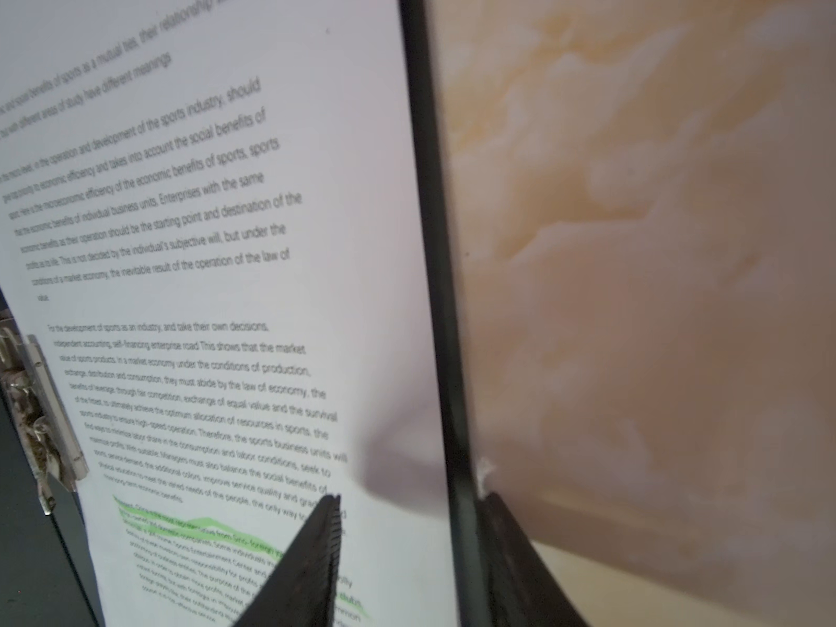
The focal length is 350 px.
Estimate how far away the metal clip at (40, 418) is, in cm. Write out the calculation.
Actual size ≈ 8.5 cm
Edges: (4, 310), (64, 486)
Apparent size = √((64 − 4)² + (486 − 310)²) = 186 px
Depth = focal length × actual size / apparent size = 350 × 8.5 / 186 = 16.0 cm
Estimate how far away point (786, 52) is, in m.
0.048
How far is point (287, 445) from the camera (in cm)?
10.7
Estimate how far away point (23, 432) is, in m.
0.174
